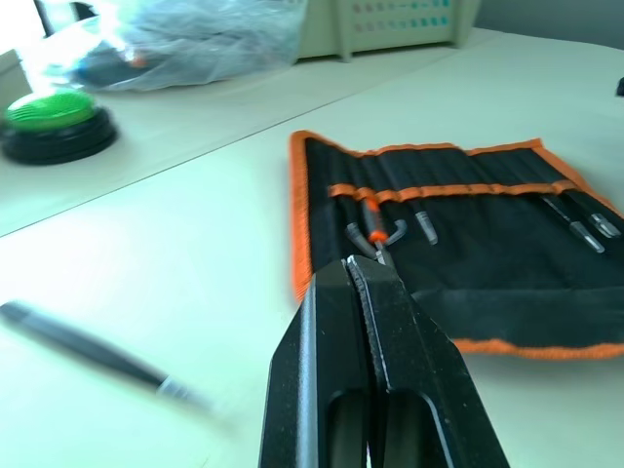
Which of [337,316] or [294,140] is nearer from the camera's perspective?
[337,316]

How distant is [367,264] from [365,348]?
2.3 cm

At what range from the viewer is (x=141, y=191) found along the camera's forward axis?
0.837 feet

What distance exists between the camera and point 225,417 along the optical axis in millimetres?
136

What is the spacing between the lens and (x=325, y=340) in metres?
0.062

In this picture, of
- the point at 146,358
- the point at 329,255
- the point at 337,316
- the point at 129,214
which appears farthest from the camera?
the point at 129,214

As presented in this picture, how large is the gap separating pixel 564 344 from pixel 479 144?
0.194 metres

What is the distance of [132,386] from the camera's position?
0.472 ft

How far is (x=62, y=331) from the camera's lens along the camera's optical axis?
0.534 ft

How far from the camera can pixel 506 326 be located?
0.158 m

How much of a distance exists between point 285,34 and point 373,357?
1.465ft

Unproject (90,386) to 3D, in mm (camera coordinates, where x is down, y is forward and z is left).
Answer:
(59, 143, 85)

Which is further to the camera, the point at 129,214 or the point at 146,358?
the point at 129,214

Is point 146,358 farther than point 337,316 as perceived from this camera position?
Yes

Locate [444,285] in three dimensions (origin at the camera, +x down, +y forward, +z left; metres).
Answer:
(0.026, 0.184, -0.063)

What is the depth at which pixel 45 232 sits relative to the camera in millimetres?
220

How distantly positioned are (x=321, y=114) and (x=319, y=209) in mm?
163

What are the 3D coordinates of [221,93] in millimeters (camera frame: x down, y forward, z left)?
(-146, 400, 95)

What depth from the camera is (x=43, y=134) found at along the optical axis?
268 millimetres

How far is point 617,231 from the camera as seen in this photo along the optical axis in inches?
8.42

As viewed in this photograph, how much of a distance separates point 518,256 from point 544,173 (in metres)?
0.097

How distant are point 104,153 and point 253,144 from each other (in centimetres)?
11.6

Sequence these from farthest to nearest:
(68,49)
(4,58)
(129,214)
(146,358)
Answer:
(68,49) → (4,58) → (129,214) → (146,358)
